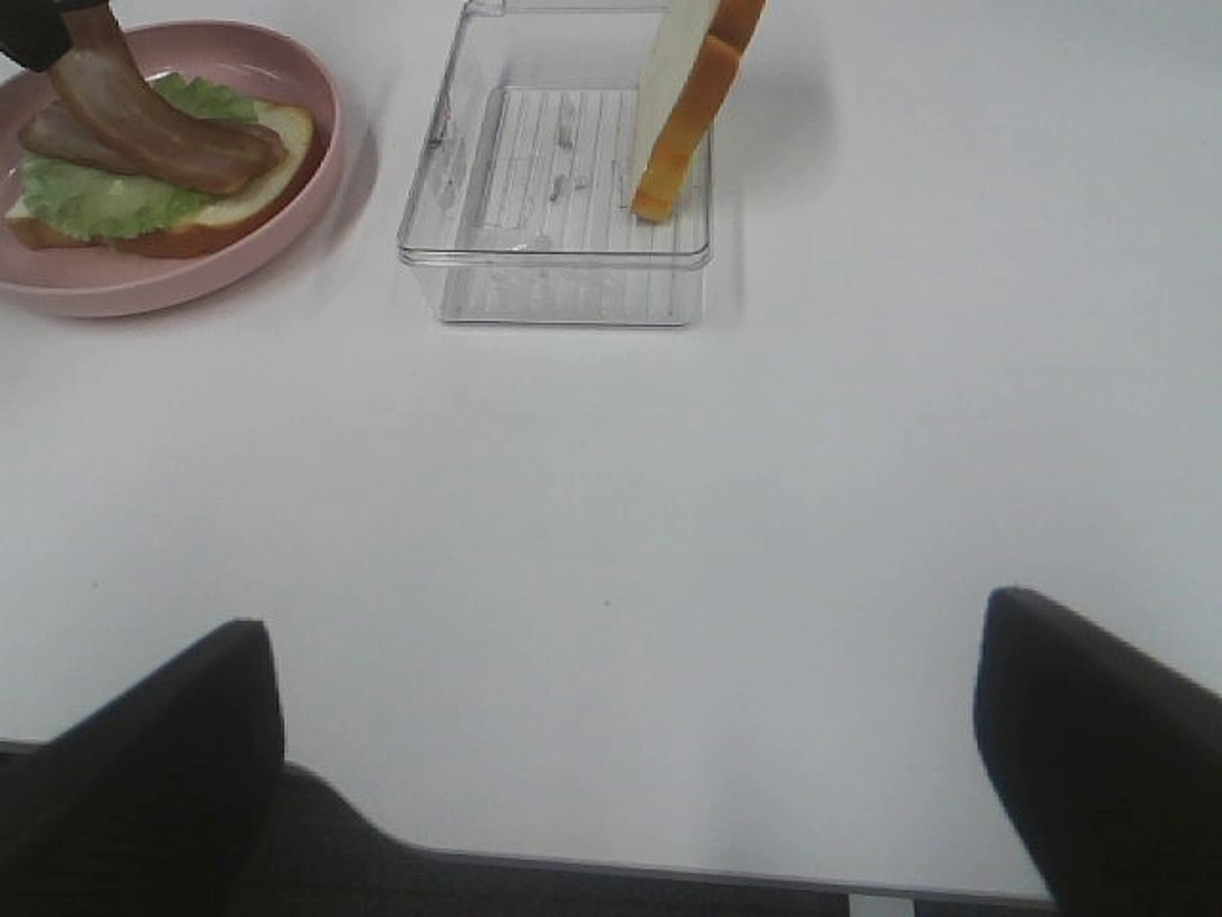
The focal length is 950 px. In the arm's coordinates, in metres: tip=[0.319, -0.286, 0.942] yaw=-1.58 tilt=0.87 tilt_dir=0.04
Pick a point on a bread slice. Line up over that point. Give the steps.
Bread slice: at (701, 42)
Spot straight below the gripper: (633, 842)
Error right in the picture ≈ 0.033 m
Error up in the picture ≈ 0.287 m
Picture right, in the arm's axes = (cos(yaw), sin(yaw)) = (cos(-1.58), sin(-1.58)) = (-0.009, -1.000)
Picture up, in the arm's axes = (-sin(yaw), cos(yaw)) = (1.000, -0.009)
Move = error right * picture right + error up * picture up = 0.033 * (-0.009, -1.000) + 0.287 * (1.000, -0.009) = (0.287, -0.036) m
Target = tip + move = (0.319, -0.286) + (0.287, -0.036) = (0.606, -0.322) m
Length of the move = sqrt(0.287^2 + (-0.036)^2) = 0.289 m
Lined up before moving (within 0.02 m)? 0.289 >= 0.02, so no
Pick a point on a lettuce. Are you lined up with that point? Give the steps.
Lettuce: at (83, 201)
Spot straight below the gripper: (633, 842)
Error right in the picture ≈ -0.250 m
Error up in the picture ≈ 0.276 m
Picture right, in the arm's axes = (cos(yaw), sin(yaw)) = (cos(-1.58), sin(-1.58)) = (-0.009, -1.000)
Picture up, in the arm's axes = (-sin(yaw), cos(yaw)) = (1.000, -0.009)
Move = error right * picture right + error up * picture up = -0.250 * (-0.009, -1.000) + 0.276 * (1.000, -0.009) = (0.278, 0.248) m
Target = tip + move = (0.319, -0.286) + (0.278, 0.248) = (0.597, -0.038) m
Length of the move = sqrt(0.278^2 + 0.248^2) = 0.373 m
Lined up (within 0.02 m)? 0.373 >= 0.02, so no
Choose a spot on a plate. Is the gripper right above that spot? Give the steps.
Plate: at (62, 281)
Spot straight below the gripper: (633, 842)
Error right in the picture ≈ -0.262 m
Error up in the picture ≈ 0.247 m
Picture right, in the arm's axes = (cos(yaw), sin(yaw)) = (cos(-1.58), sin(-1.58)) = (-0.009, -1.000)
Picture up, in the arm's axes = (-sin(yaw), cos(yaw)) = (1.000, -0.009)
Move = error right * picture right + error up * picture up = -0.262 * (-0.009, -1.000) + 0.247 * (1.000, -0.009) = (0.249, 0.260) m
Target = tip + move = (0.319, -0.286) + (0.249, 0.260) = (0.568, -0.026) m
Length of the move = sqrt(0.249^2 + 0.260^2) = 0.360 m
Lined up (within 0.02 m)? 0.360 >= 0.02, so no
